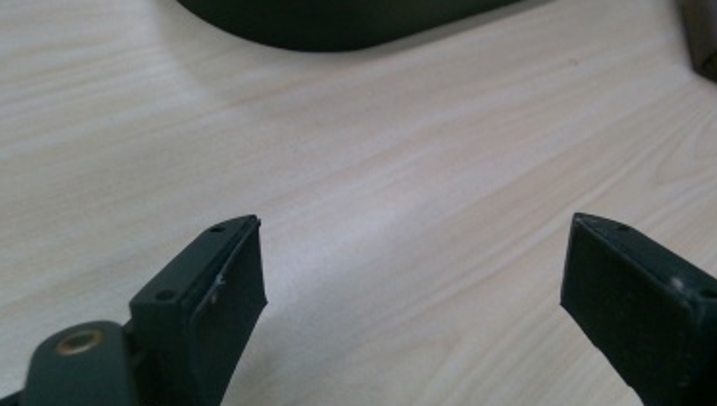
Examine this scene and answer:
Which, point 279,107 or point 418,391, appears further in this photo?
point 279,107

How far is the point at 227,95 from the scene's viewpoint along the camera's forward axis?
17.3 cm

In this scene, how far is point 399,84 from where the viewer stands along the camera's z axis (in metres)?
0.196

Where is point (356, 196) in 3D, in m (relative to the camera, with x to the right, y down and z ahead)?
(-0.001, -0.003, 0.161)

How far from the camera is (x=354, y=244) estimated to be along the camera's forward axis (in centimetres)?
15.0

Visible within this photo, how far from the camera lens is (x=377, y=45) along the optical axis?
0.205 meters

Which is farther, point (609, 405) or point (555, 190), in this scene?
point (555, 190)

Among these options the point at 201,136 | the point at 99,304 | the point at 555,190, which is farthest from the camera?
the point at 555,190

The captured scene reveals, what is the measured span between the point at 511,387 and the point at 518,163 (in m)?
0.097

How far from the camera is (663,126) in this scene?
22.4 centimetres

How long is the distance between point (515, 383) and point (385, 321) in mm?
48

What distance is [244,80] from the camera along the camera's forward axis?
0.178 m

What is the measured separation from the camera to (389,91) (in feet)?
0.631

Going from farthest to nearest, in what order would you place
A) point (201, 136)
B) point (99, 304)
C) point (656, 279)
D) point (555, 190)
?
1. point (555, 190)
2. point (201, 136)
3. point (99, 304)
4. point (656, 279)

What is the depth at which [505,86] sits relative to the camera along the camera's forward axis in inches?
8.34

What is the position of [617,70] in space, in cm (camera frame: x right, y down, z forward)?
(15.2, -7.8, 24.0)

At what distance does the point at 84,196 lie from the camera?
0.140 meters

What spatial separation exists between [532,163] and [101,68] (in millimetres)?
183

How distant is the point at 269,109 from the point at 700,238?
203mm

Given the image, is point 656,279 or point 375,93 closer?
point 656,279

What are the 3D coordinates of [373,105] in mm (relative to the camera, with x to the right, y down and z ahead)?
(7, -43, 187)

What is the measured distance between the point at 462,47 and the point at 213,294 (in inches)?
7.58

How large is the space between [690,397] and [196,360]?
0.260 feet
